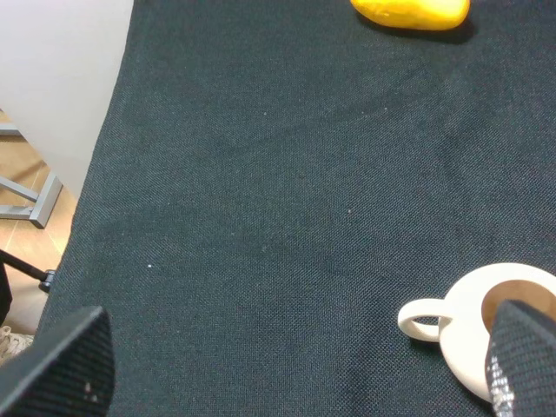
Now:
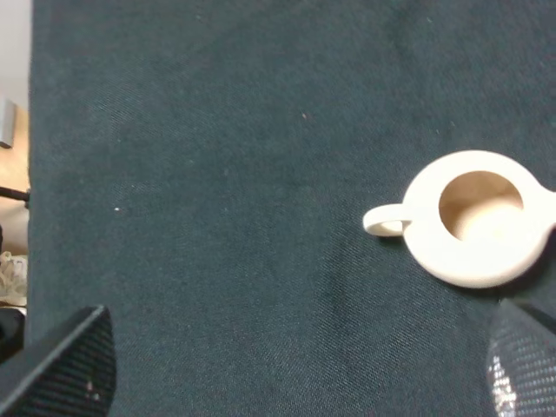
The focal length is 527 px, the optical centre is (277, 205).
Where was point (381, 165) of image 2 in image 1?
[420, 269]
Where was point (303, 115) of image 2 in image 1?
[349, 211]
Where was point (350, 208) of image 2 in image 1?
[384, 305]
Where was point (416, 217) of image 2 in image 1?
[455, 318]
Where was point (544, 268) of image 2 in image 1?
out of view
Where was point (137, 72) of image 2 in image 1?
[199, 149]
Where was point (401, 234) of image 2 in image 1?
[437, 340]
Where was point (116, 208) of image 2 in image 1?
[149, 265]
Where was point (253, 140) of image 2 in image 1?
[296, 224]
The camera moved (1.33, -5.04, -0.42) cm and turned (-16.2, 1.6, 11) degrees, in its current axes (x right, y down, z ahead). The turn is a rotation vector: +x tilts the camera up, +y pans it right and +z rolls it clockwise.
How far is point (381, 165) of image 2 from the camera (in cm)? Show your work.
Match in image 1: (420, 269)
Lens distortion: small
Corrected for the turn = (420, 269) rotated by (16.2, -1.6, -11) degrees = (401, 92)
Parallax in y = 92 - 165 = -73 px
Pixels from centre = 92 - 205 = -113 px
Depth = (focal length × move down - pixels from centre × move ahead) / parallax = (527 × (-5.04) - (-113) × (-0.42)) / (-73) = (-2656.08 - 47.46) / (-73) = -2703.54 / (-73) = 37.0 cm
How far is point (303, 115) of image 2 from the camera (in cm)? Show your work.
Match in image 1: (349, 211)
Lens distortion: small
Corrected for the turn = (349, 211) rotated by (16.2, -1.6, -11) degrees = (322, 46)
Parallax in y = 46 - 115 = -69 px
Pixels from centre = 46 - 205 = -159 px
Depth = (focal length × move down - pixels from centre × move ahead) / parallax = (527 × (-5.04) - (-159) × (-0.42)) / (-69) = (-2656.08 - 66.78) / (-69) = -2722.86 / (-69) = 39.5 cm
